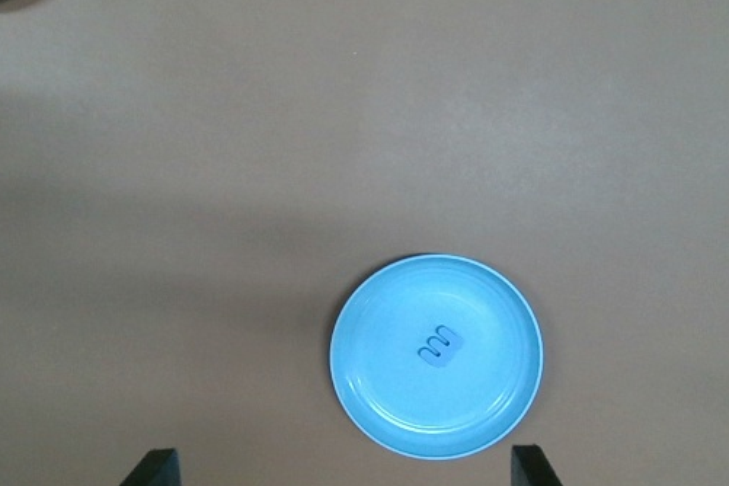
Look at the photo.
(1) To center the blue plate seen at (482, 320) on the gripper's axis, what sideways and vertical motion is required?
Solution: 10.7cm to the right and 5.0cm down.
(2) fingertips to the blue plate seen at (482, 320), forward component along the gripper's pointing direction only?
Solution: 36.5cm.
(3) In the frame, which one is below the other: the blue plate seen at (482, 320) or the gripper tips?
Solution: The gripper tips.
